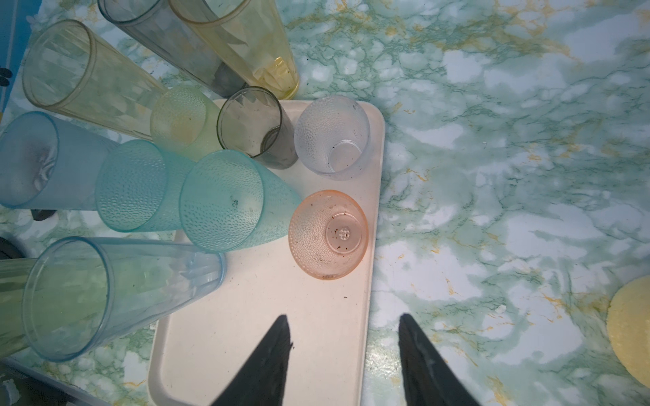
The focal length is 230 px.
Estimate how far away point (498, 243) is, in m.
0.247
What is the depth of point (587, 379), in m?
0.217
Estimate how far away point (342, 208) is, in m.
0.275
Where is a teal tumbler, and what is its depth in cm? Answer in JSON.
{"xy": [260, 200], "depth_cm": 17.7}
